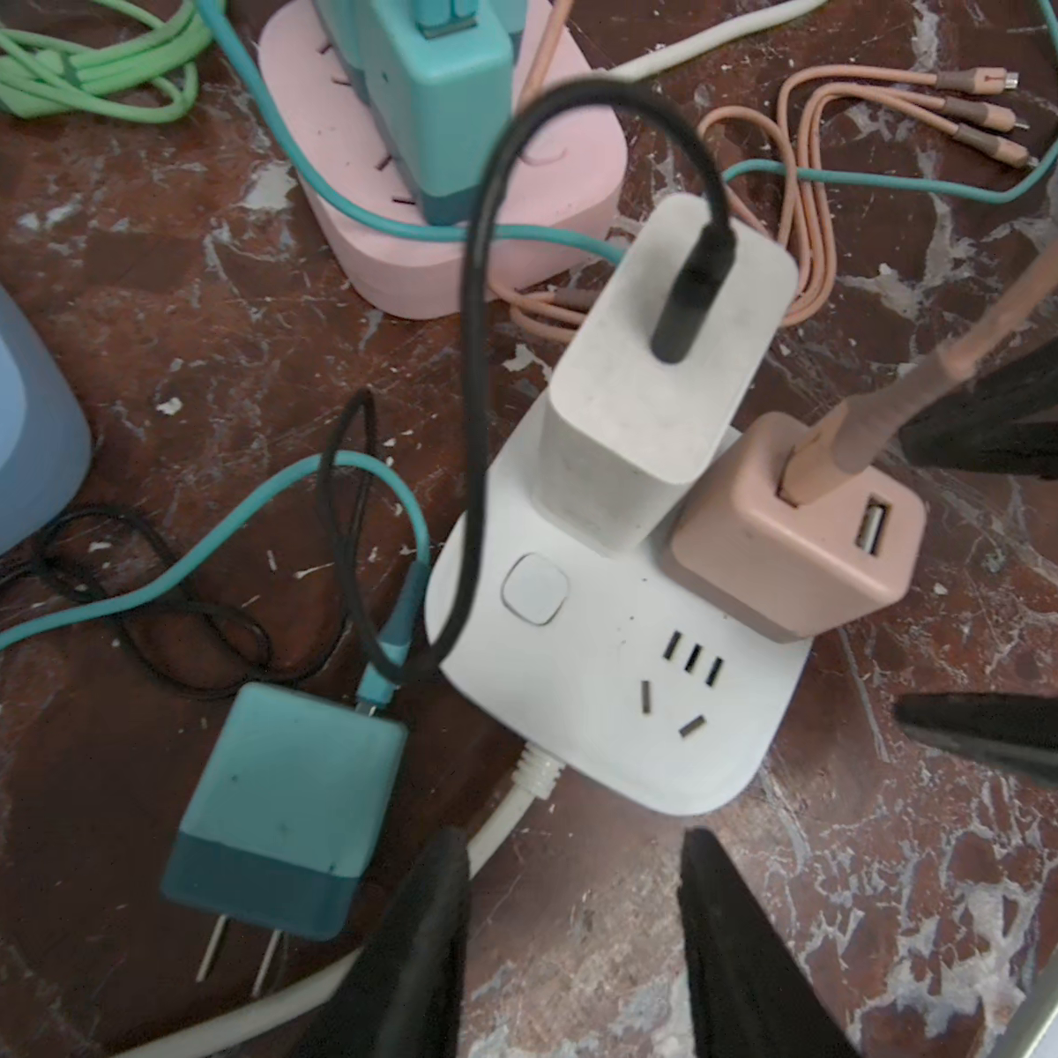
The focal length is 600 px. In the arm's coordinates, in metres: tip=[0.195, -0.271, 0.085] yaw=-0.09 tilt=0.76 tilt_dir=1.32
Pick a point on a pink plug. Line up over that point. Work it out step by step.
Pink plug: pixel (788, 549)
Where the gripper would land: (533, 810)
Error right in the picture ≈ 0.043 m
Error up in the picture ≈ 0.051 m
Picture right, in the arm's axes = (cos(yaw), sin(yaw)) = (cos(-0.09), sin(-0.09)) = (0.996, -0.090)
Picture up, in the arm's axes = (-sin(yaw), cos(yaw)) = (0.090, 0.996)
Move = error right * picture right + error up * picture up = 0.043 * (0.996, -0.090) + 0.051 * (0.090, 0.996) = (0.047, 0.047) m
Target = tip + move = (0.195, -0.271) + (0.047, 0.047) = (0.242, -0.224) m
Distance to move = sqrt(0.047^2 + 0.047^2) = 0.066 m
Lined up before moving (within 0.02 m)? 0.066 >= 0.02, so no
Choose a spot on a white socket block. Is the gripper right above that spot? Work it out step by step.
White socket block: pixel (614, 697)
Where the gripper would land: (533, 810)
Error right in the picture ≈ 0.019 m
Error up in the picture ≈ 0.026 m
Picture right, in the arm's axes = (cos(yaw), sin(yaw)) = (cos(-0.09), sin(-0.09)) = (0.996, -0.090)
Picture up, in the arm's axes = (-sin(yaw), cos(yaw)) = (0.090, 0.996)
Move = error right * picture right + error up * picture up = 0.019 * (0.996, -0.090) + 0.026 * (0.090, 0.996) = (0.021, 0.024) m
Target = tip + move = (0.195, -0.271) + (0.021, 0.024) = (0.216, -0.247) m
Distance to move = sqrt(0.021^2 + 0.024^2) = 0.032 m
Lined up (within 0.02 m)? 0.032 >= 0.02, so no
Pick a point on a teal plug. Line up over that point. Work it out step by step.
Teal plug: pixel (292, 787)
Where the gripper would land: (533, 810)
Error right in the picture ≈ -0.057 m
Error up in the picture ≈ 0.007 m
Picture right, in the arm's axes = (cos(yaw), sin(yaw)) = (cos(-0.09), sin(-0.09)) = (0.996, -0.090)
Picture up, in the arm's axes = (-sin(yaw), cos(yaw)) = (0.090, 0.996)
Move = error right * picture right + error up * picture up = -0.057 * (0.996, -0.090) + 0.007 * (0.090, 0.996) = (-0.056, 0.012) m
Target = tip + move = (0.195, -0.271) + (-0.056, 0.012) = (0.139, -0.259) m
Distance to move = sqrt((-0.056)^2 + 0.012^2) = 0.057 m
Lined up before moving (within 0.02 m)? 0.057 >= 0.02, so no
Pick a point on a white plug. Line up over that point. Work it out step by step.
White plug: pixel (649, 393)
Where the gripper would land: (533, 810)
Error right in the picture ≈ 0.012 m
Error up in the picture ≈ 0.074 m
Picture right, in the arm's axes = (cos(yaw), sin(yaw)) = (cos(-0.09), sin(-0.09)) = (0.996, -0.090)
Picture up, in the arm's axes = (-sin(yaw), cos(yaw)) = (0.090, 0.996)
Move = error right * picture right + error up * picture up = 0.012 * (0.996, -0.090) + 0.074 * (0.090, 0.996) = (0.019, 0.073) m
Target = tip + move = (0.195, -0.271) + (0.019, 0.073) = (0.214, -0.198) m
Distance to move = sqrt(0.019^2 + 0.073^2) = 0.075 m
Lined up before moving (within 0.02 m)? 0.075 >= 0.02, so no
